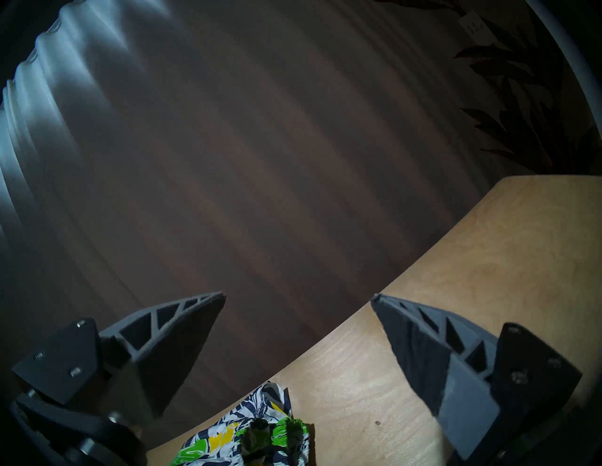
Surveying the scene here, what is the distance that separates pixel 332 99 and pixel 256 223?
0.54 metres

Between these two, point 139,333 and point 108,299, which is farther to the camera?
point 108,299

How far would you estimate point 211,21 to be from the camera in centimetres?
75.5

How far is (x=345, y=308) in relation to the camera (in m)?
0.94

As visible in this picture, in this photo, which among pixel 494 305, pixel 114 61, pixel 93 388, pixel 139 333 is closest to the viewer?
pixel 93 388

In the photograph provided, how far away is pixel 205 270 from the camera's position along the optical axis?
883mm

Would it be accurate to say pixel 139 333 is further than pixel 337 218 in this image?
No

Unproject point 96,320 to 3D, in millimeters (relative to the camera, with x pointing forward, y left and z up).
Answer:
(868, 900, -403)

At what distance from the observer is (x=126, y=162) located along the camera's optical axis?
81.7 cm

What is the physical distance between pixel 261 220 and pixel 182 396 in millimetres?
894

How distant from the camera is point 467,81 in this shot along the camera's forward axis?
2.555ft

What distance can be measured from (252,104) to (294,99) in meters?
0.15

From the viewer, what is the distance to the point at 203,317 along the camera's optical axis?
0.09 metres

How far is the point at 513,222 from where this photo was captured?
26.6cm

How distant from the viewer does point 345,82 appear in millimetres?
792

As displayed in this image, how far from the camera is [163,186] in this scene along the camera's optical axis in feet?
2.74

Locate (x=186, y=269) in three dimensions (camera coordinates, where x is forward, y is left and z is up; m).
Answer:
(0.879, 0.441, -0.154)

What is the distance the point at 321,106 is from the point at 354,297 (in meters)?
0.75

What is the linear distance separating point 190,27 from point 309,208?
2.882 ft

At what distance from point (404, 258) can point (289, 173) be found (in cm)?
56.6

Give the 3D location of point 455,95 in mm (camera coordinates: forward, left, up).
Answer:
(796, -633, 543)

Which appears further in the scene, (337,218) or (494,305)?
(337,218)

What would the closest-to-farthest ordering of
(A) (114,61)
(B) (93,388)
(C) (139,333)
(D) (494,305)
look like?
(B) (93,388), (C) (139,333), (D) (494,305), (A) (114,61)
